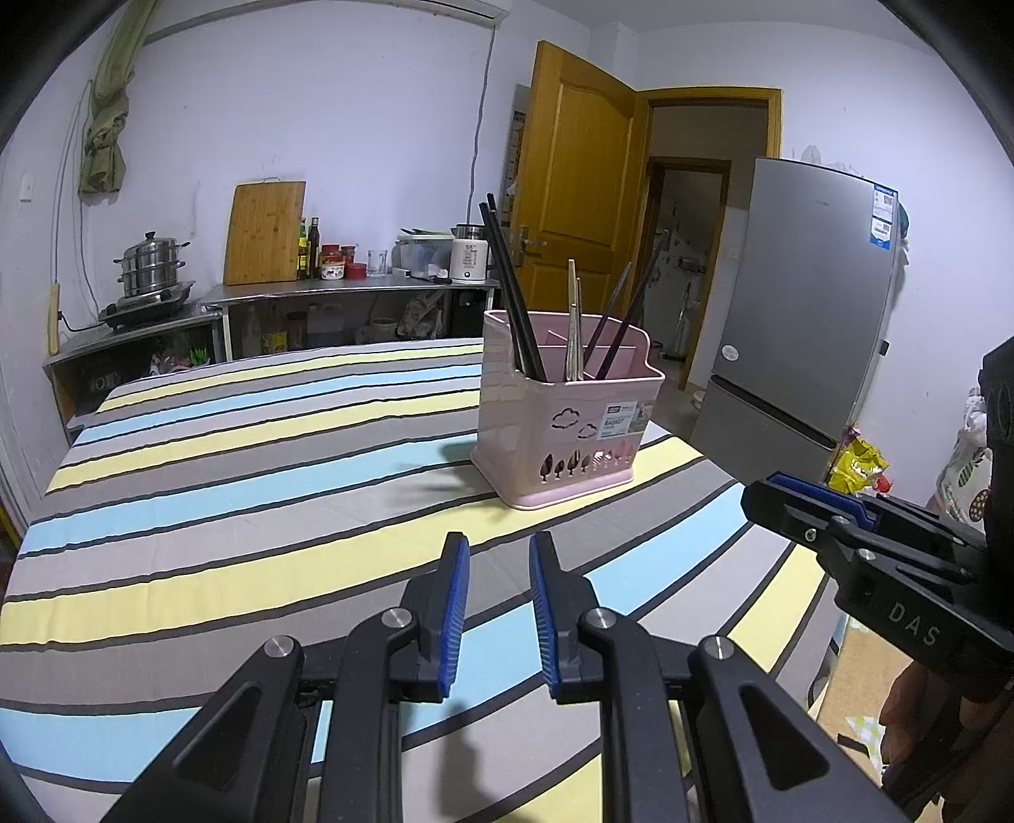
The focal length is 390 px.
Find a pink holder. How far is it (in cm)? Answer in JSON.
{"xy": [558, 441], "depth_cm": 30.1}
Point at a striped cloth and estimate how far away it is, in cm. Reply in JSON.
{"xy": [227, 507], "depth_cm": 25.9}
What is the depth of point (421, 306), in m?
1.62
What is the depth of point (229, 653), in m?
0.16
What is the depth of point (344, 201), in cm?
135.0
